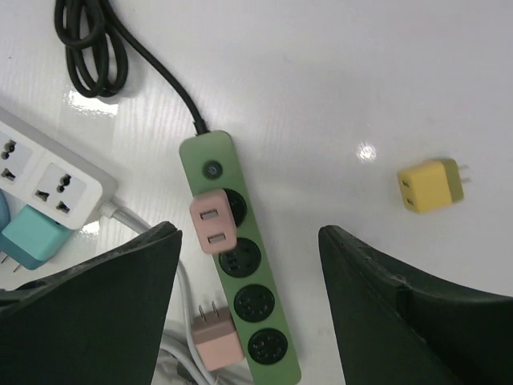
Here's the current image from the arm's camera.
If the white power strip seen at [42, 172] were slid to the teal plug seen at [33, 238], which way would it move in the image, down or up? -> Down.
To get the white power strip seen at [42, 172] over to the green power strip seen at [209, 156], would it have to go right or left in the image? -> Right.
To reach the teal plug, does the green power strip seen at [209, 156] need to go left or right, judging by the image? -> Left.
